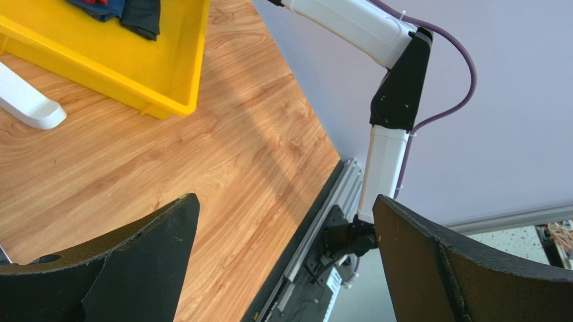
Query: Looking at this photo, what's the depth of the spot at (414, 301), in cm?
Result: Approximately 10.1 cm.
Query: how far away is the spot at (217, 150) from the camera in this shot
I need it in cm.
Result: I'd say 51.8 cm.
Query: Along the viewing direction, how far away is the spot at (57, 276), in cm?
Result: Close to 5.8 cm.
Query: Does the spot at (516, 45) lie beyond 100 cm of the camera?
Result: No
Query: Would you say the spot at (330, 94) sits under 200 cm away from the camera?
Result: Yes
